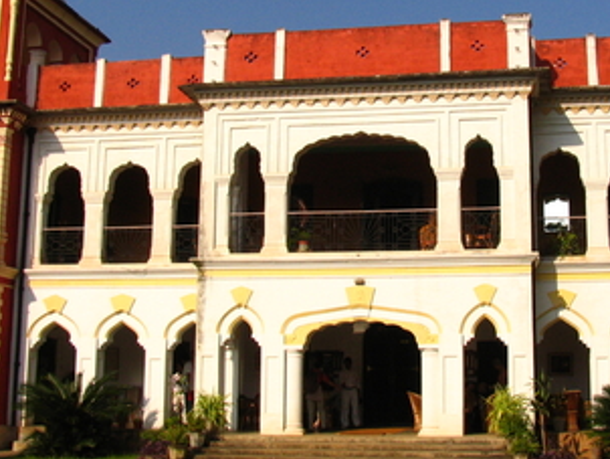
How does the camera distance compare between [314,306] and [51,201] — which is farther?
[51,201]

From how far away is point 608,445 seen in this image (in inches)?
601

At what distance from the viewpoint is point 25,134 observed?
20.5m

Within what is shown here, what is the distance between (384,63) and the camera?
18.1 m

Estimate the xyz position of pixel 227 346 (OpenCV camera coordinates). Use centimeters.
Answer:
(-136, 208, 1782)

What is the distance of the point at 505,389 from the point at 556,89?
18.1ft

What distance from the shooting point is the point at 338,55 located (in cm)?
1834

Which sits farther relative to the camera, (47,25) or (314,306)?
(47,25)

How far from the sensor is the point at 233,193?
1852cm

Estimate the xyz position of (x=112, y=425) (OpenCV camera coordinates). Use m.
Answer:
(-3.41, 3.49, 18.15)

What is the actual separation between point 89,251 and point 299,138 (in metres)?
4.94

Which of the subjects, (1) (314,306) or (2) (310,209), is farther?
(2) (310,209)

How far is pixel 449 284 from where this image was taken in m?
16.9

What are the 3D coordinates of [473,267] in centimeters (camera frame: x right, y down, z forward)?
(289, 66, 1679)

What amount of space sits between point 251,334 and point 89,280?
333 cm

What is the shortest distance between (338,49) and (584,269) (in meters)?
6.07

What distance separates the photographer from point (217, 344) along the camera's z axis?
695 inches

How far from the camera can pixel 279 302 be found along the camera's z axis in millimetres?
17544

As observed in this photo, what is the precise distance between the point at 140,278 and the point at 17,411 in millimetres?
3543

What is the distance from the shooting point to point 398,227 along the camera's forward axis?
754 inches

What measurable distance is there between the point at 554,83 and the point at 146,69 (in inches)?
319
